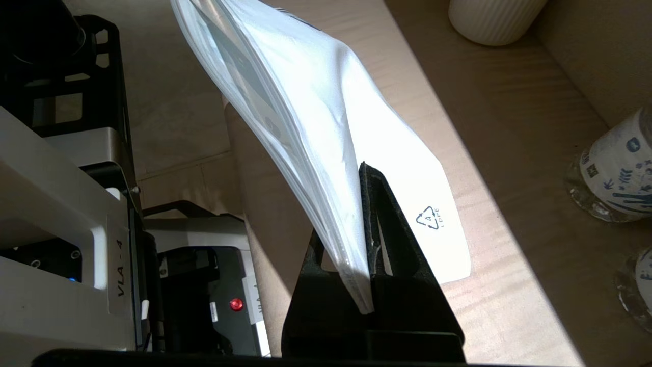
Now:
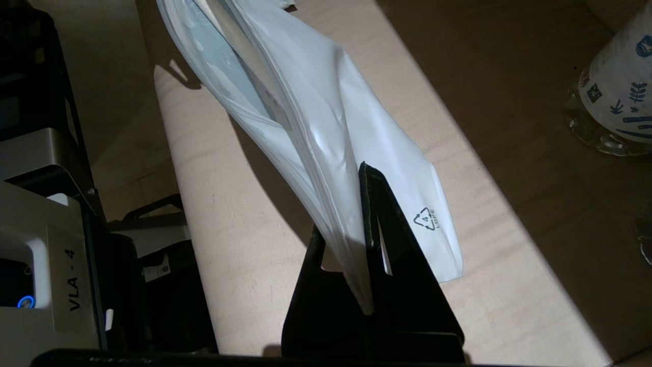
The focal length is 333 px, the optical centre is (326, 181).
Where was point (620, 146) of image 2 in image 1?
[606, 212]
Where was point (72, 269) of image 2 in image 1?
[120, 258]
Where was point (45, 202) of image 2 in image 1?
[105, 194]
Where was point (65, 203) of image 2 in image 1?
[118, 197]
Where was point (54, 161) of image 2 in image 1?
[110, 158]
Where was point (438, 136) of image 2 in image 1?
[467, 186]
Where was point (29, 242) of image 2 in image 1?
[93, 229]
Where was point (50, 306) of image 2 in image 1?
[106, 289]
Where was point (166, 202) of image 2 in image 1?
[171, 207]
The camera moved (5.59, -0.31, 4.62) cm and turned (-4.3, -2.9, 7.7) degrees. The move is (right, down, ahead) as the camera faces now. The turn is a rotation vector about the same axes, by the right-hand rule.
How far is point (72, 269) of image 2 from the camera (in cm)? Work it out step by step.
Same point in image 1: (120, 258)
Lens distortion: small
With the camera's turn undone = (120, 258) rotated by (4.3, 2.9, -7.7) degrees = (156, 255)
Parallax in x = 156 − 72 = 84 px
Pixels from centre = 156 − 326 = -170 px
Depth = (focal length × move right − pixels from centre × move ahead) / parallax = (333 × 5.59 − (-170) × 4.62) / 84 = (1861.47 − (-785.4)) / 84 = 2646.87 / 84 = 31.5 cm
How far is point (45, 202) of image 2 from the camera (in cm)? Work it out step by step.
Same point in image 1: (105, 194)
Lens distortion: small
With the camera's turn undone = (105, 194) rotated by (4.3, 2.9, -7.7) degrees = (131, 196)
Parallax in x = 131 − 45 = 86 px
Pixels from centre = 131 − 326 = -195 px
Depth = (focal length × move right − pixels from centre × move ahead) / parallax = (333 × 5.59 − (-195) × 4.62) / 86 = (1861.47 − (-900.9)) / 86 = 2762.37 / 86 = 32.1 cm
